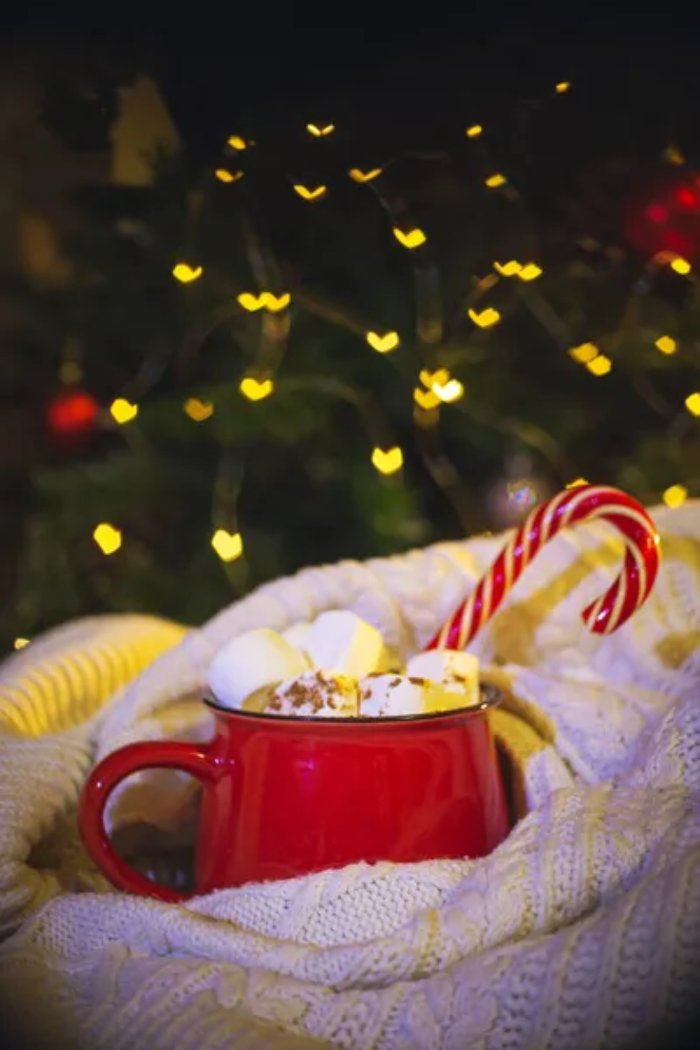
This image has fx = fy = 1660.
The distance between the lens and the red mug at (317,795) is 46.5 cm.
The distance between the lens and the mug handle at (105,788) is 48.2 cm.
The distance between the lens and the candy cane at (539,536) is 53.2 cm.
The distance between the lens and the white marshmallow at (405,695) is 47.3 cm.
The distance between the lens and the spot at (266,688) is 49.2 cm.
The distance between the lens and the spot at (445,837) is 47.0 cm.
